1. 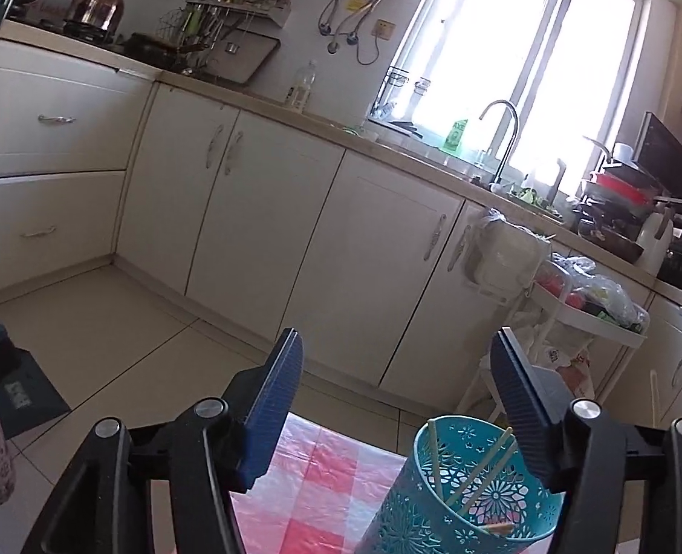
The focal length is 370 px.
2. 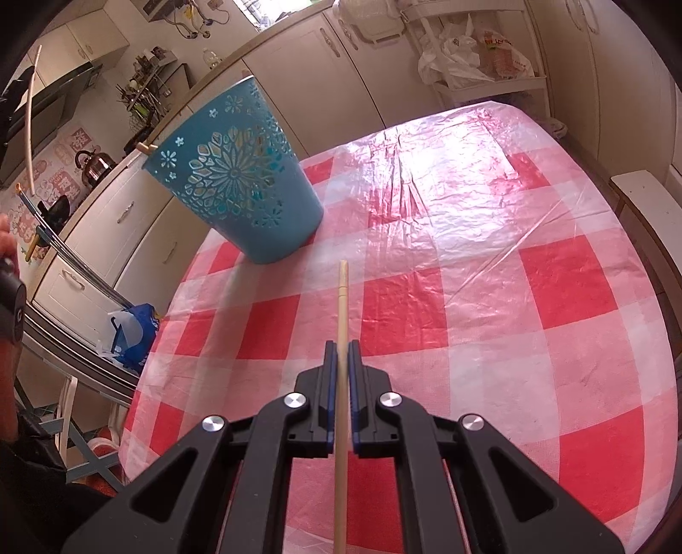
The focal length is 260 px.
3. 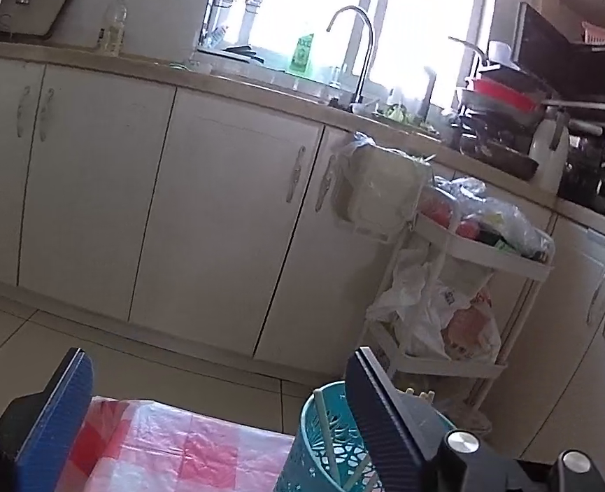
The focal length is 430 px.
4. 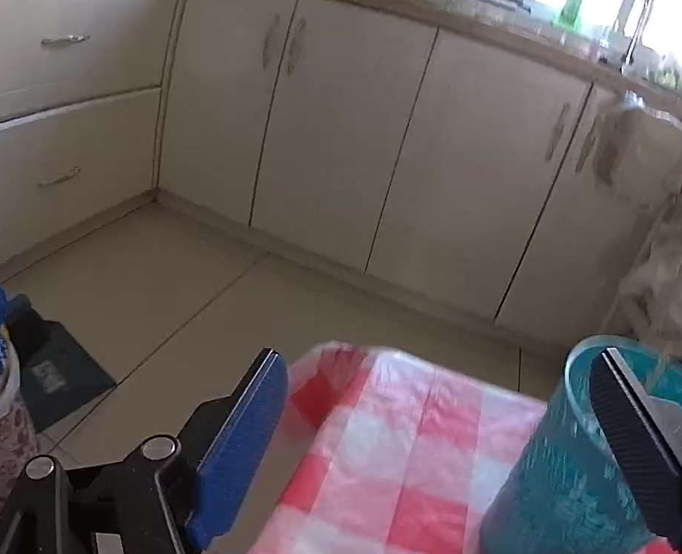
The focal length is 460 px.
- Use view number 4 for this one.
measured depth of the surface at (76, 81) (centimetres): 91.8
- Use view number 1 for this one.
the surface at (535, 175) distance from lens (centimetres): 147.0
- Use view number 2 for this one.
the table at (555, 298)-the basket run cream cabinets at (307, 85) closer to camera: table
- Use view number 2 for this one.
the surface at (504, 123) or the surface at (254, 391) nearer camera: surface at (254, 391)
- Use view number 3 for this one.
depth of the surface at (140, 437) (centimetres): 36.4
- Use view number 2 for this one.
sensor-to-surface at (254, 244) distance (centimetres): 23.5
